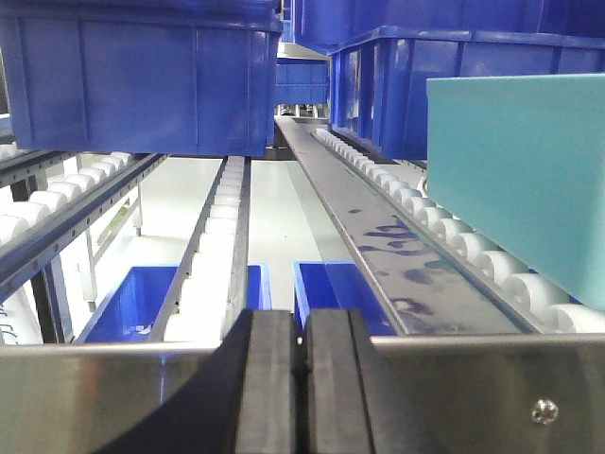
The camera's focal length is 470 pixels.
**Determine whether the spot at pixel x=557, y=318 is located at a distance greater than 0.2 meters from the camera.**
Yes

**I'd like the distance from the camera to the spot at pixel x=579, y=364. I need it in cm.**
16.8

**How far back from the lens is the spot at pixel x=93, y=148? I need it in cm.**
61.0

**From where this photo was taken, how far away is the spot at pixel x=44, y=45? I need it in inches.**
21.9

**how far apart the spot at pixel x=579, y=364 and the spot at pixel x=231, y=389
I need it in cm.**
14.6

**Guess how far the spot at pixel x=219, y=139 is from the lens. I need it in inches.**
24.2

